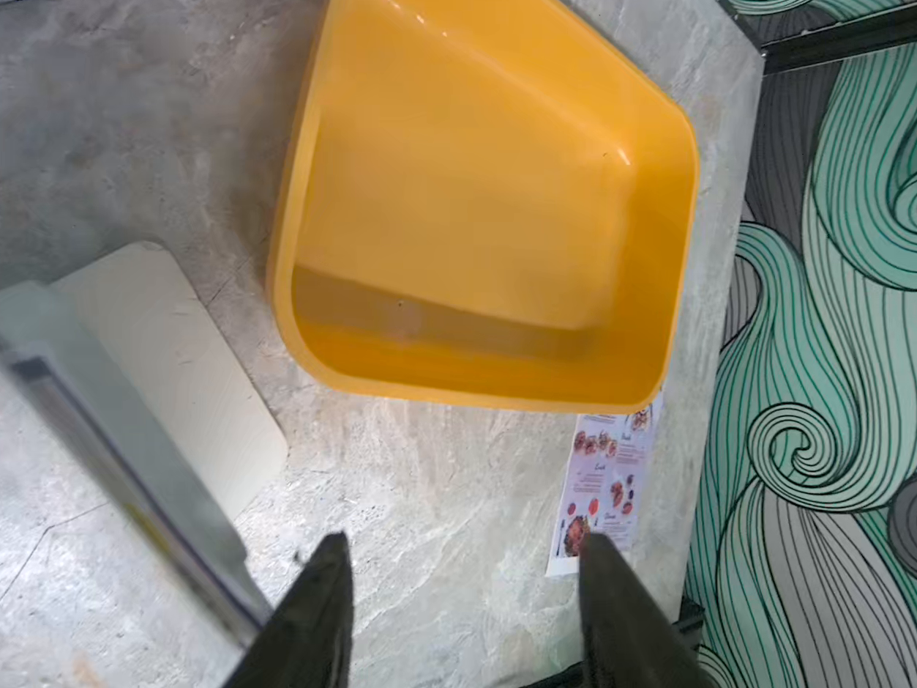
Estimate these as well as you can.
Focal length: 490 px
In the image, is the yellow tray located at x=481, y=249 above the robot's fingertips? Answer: Yes.
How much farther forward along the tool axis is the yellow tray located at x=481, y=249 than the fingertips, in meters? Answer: 0.288 m.
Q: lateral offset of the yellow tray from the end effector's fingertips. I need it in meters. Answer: Right by 0.013 m.
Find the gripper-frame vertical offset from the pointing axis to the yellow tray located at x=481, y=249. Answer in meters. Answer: Down by 0.071 m.
